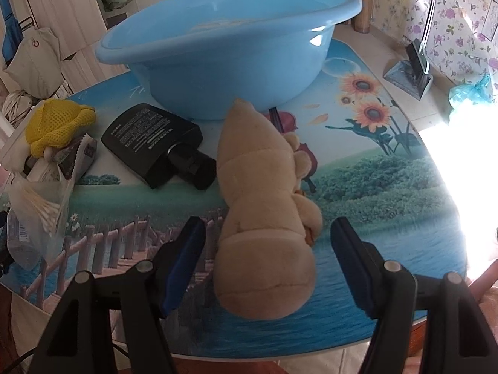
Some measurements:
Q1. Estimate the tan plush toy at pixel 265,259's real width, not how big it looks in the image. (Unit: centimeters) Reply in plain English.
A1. 4.4cm

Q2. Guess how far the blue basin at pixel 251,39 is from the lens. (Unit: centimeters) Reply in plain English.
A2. Estimated at 10.4cm.

